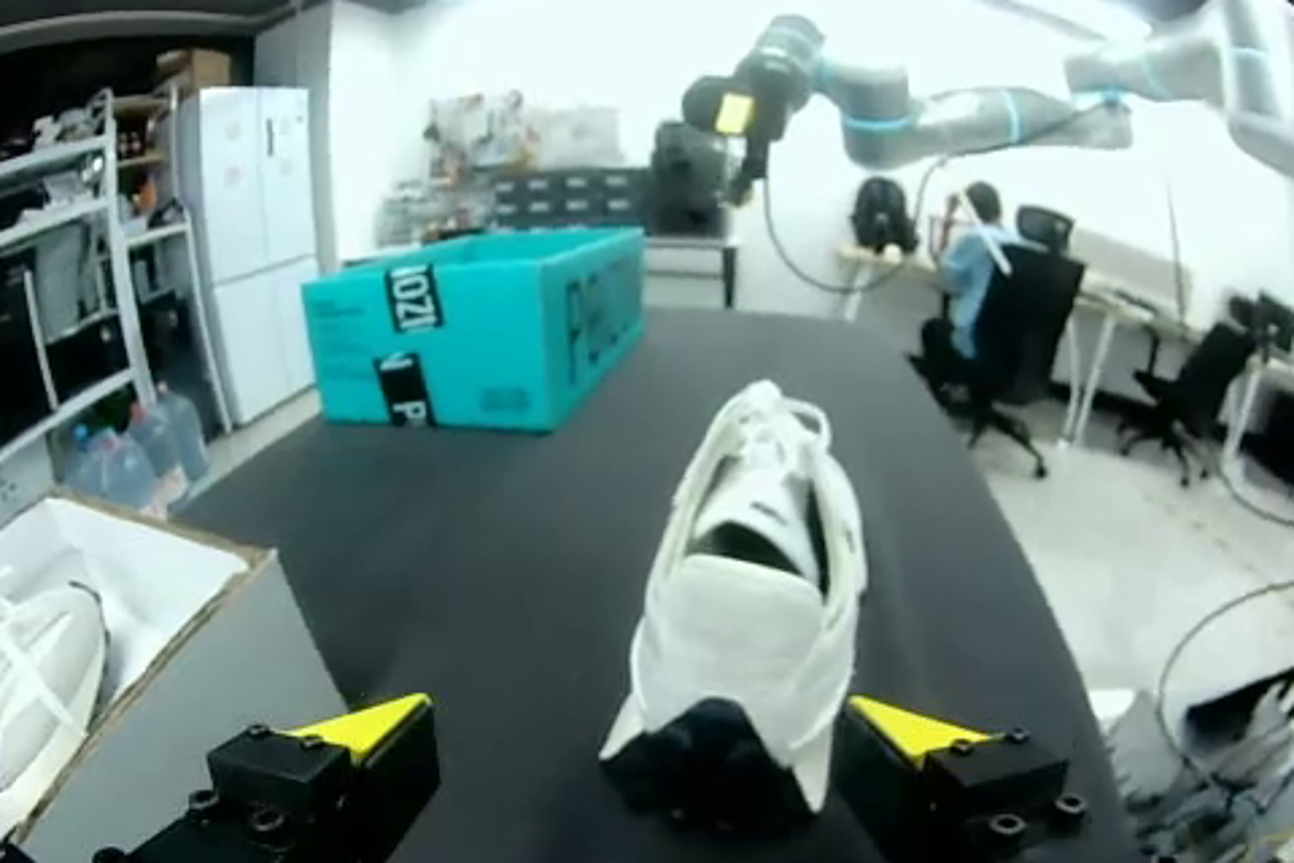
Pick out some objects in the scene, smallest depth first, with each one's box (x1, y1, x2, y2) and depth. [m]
- white sneaker: [601, 380, 868, 812], 0.156 m
- teal cardboard box: [302, 229, 644, 432], 0.477 m
- plastic water bottle: [127, 402, 186, 510], 1.714 m
- black office chair: [930, 245, 1084, 477], 1.734 m
- plastic water bottle: [154, 383, 210, 483], 1.895 m
- white refrigerator: [170, 86, 318, 426], 2.013 m
- black backpack: [849, 175, 919, 254], 2.457 m

